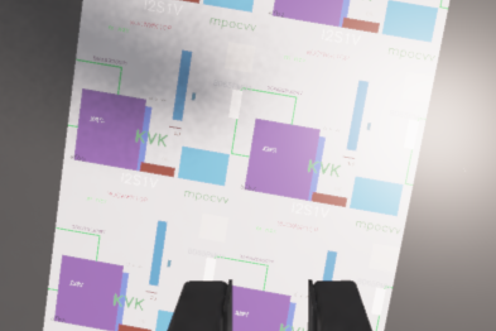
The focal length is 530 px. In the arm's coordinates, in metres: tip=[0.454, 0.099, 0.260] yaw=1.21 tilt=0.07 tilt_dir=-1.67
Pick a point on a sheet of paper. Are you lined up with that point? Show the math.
Sheet of paper: pixel (232, 148)
Going straight down, the gripper lands at: (292, 159)
Error right in the image ≈ -0.035 m
Error up in the image ≈ 0.006 m
Image right, in the arm's axes = (cos(yaw), sin(yaw)) = (cos(1.21), sin(1.21)) = (0.353, 0.936)
Image up, in the arm's axes = (-sin(yaw), cos(yaw)) = (-0.936, 0.353)
Move = error right * image right + error up * image up = -0.035 * (0.353, 0.936) + 0.006 * (-0.936, 0.353) = (-0.018, -0.031) m
Target = tip + move = (0.454, 0.099) + (-0.018, -0.031) = (0.436, 0.068) m
Distance to move = sqrt((-0.018)^2 + (-0.031)^2) = 0.036 m
Lined up (within 0.02 m)? 0.036 >= 0.02, so no
